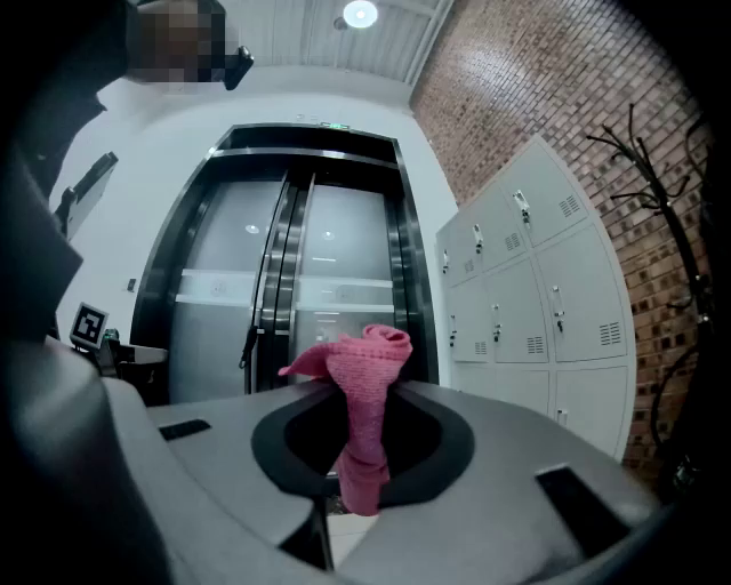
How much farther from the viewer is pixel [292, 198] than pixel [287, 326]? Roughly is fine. 0.26 m
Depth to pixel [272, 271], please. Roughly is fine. 1.09 m
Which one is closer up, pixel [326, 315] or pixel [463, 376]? Pixel [463, 376]
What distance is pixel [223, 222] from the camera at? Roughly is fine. 1.10 m
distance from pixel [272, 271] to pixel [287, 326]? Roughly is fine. 0.39 m
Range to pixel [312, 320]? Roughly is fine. 1.09 m
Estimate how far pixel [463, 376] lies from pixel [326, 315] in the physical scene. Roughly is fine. 0.92 m
